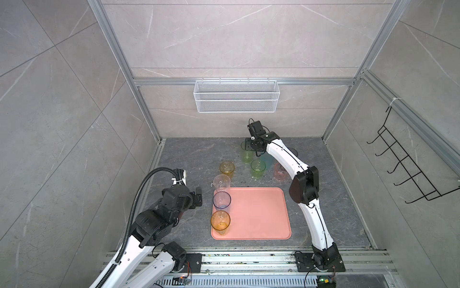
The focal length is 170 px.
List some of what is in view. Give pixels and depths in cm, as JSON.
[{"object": "short green plastic cup", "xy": [257, 167], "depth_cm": 105.8}, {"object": "white wire mesh basket", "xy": [213, 99], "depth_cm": 96.0}]
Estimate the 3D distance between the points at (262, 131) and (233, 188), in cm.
38.0
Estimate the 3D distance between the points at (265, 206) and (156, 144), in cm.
87.8
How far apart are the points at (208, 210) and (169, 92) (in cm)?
69.6
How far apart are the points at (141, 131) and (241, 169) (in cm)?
64.2
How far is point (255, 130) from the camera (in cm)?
79.1
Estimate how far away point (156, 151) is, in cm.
122.5
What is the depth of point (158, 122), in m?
1.18
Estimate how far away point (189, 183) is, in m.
1.01
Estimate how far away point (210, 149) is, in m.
1.18
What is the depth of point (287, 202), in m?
0.93
